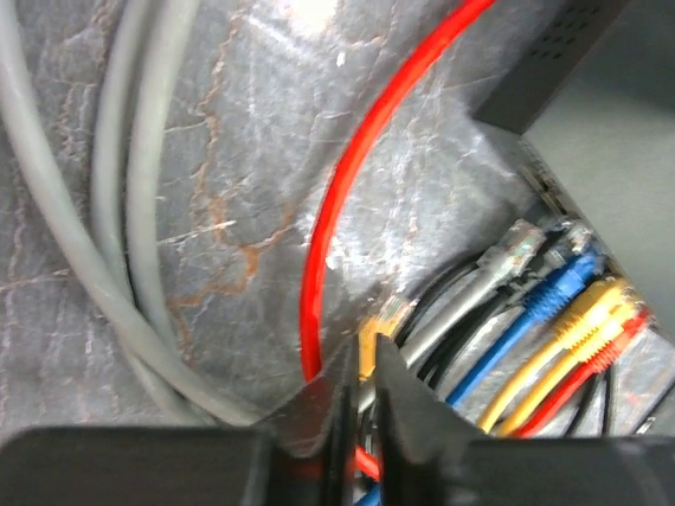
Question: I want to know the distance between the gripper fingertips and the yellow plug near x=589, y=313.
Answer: 4.0 inches

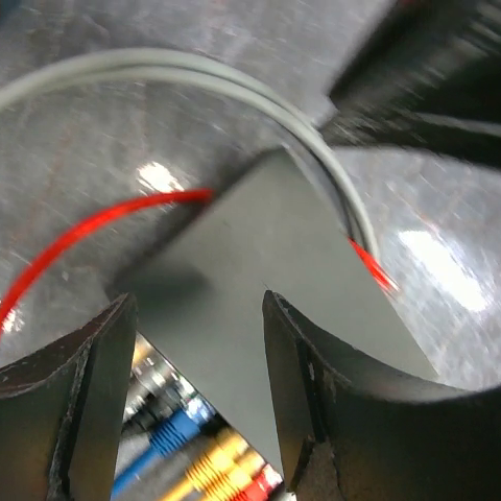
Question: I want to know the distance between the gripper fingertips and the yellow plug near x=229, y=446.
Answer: 3.7 inches

